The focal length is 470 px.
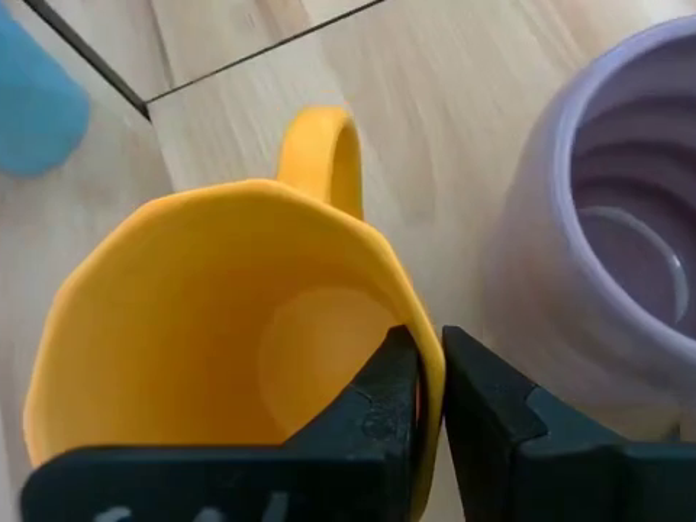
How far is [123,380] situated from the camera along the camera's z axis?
0.126 meters

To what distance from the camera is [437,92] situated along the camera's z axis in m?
0.229

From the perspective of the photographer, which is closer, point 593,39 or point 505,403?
point 505,403

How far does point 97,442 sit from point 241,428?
0.044 metres

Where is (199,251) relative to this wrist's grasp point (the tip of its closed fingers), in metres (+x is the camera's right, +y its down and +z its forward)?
(-0.058, -0.022, 0.021)

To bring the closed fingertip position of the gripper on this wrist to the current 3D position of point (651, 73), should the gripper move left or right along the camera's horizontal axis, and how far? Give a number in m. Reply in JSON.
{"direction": "right", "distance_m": 0.056}

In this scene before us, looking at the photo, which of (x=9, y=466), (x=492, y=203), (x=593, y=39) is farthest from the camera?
(x=9, y=466)

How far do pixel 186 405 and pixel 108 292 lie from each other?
0.042 meters

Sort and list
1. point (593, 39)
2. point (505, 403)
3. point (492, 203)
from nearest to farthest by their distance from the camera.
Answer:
point (505, 403)
point (492, 203)
point (593, 39)

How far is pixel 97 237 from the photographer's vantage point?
287 mm

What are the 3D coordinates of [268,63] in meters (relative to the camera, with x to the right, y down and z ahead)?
(-0.040, -0.102, 0.247)

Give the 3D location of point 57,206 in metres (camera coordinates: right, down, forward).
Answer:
(-0.175, -0.033, 0.299)

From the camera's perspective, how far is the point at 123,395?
0.126m

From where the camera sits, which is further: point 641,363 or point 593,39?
point 593,39

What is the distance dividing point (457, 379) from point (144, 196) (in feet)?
0.839

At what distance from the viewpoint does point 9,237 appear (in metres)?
0.297

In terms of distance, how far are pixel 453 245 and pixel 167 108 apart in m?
0.161

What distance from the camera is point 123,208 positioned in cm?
29.0

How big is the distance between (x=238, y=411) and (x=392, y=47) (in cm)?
18.8

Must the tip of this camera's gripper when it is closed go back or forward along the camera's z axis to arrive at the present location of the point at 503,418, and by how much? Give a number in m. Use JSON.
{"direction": "back", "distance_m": 0.044}

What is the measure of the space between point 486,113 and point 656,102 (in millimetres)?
107

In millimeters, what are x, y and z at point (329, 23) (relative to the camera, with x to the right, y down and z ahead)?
(-9, -125, 250)

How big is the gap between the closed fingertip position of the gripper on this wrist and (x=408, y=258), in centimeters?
10.1

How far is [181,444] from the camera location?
13.4 centimetres

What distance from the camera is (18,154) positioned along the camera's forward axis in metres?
0.279

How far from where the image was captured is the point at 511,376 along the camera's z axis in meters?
0.077
